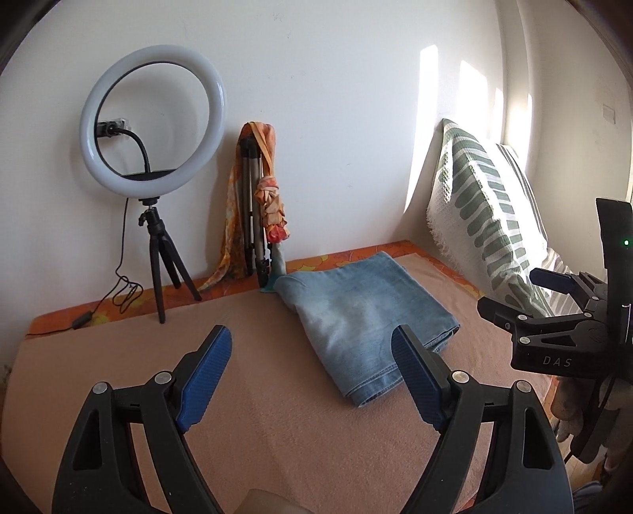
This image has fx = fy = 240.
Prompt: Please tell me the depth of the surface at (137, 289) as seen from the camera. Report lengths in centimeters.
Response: 46.2 centimeters.

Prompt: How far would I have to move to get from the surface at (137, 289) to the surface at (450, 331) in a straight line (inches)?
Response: 25.7 inches.

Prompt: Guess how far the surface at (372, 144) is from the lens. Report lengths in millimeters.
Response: 549 millimeters.

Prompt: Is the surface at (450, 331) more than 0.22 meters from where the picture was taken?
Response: Yes.

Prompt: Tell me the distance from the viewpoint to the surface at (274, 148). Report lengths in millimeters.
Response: 381 millimeters.

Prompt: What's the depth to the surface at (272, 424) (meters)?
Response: 0.259 meters.

